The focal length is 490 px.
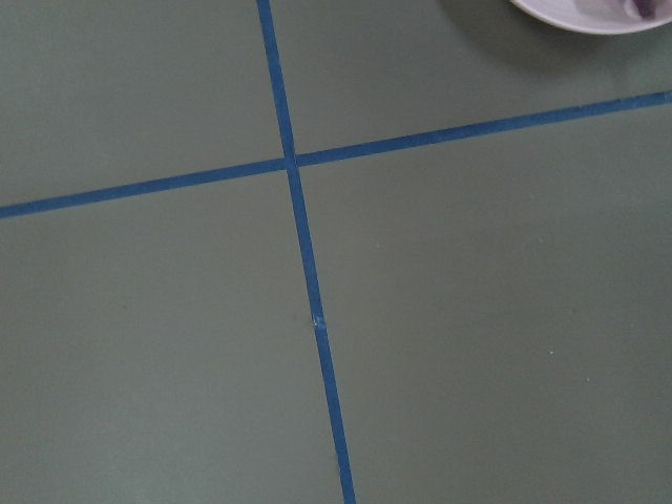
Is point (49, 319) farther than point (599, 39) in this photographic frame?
Yes

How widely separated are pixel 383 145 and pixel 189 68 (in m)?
0.167

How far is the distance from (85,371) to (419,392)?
0.929ft

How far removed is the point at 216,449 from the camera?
41.8 centimetres

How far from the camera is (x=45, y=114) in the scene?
0.398m

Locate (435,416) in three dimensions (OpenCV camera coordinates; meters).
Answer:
(0.083, 0.135, 0.409)

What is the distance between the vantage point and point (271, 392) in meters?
0.412

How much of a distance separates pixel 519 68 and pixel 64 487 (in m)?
0.519

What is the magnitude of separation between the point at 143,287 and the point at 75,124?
0.144 m

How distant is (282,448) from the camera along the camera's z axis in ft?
1.363

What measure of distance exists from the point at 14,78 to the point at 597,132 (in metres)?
0.472

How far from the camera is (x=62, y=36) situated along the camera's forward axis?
1.286ft

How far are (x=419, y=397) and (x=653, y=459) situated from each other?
8.00 inches

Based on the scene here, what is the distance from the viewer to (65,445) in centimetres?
42.1

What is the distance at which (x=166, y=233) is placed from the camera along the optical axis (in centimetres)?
40.3

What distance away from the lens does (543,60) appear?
0.382m

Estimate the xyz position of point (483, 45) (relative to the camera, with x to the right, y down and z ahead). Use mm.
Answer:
(115, -164, 382)

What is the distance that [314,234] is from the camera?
0.399m

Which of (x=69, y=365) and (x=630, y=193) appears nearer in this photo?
(x=630, y=193)

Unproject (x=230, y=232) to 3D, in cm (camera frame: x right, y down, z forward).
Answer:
(-8.7, -1.8, 40.1)
